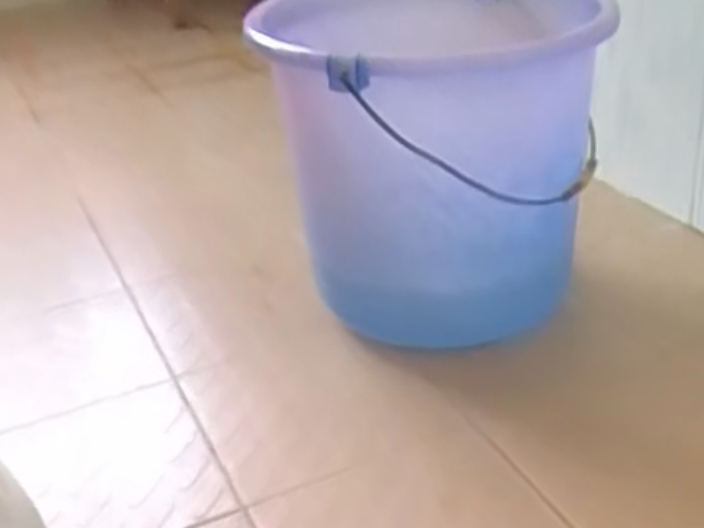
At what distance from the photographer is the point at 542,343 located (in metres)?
0.864

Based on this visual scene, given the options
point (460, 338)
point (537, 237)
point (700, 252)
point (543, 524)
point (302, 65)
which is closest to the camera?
point (543, 524)

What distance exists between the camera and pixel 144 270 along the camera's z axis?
3.567ft

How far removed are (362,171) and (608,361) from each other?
0.272 metres

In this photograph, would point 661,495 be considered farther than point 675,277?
No

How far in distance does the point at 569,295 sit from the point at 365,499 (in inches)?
12.81

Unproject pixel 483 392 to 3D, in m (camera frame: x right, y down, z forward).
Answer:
(0.115, 0.112, 0.817)

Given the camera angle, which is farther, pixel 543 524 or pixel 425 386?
pixel 425 386

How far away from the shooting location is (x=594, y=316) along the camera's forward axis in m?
0.886

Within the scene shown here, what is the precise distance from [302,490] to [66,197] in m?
0.708

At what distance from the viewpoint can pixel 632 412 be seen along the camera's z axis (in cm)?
76.7

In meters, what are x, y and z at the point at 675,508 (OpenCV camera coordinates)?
(0.237, 0.180, 0.675)

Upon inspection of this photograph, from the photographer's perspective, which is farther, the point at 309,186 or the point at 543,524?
the point at 309,186

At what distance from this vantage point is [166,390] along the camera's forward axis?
0.879 metres

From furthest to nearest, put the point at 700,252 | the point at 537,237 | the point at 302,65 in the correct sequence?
the point at 700,252
the point at 537,237
the point at 302,65

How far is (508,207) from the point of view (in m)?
0.753

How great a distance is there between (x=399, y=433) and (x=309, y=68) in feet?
0.991

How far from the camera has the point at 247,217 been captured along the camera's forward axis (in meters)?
1.359

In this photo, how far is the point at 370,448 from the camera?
763 mm

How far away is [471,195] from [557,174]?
14.1 cm

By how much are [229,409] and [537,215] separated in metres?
0.324

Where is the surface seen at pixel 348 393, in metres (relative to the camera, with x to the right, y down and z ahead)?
(-0.003, 0.115, 0.838)

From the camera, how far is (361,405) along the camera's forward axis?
82.1cm
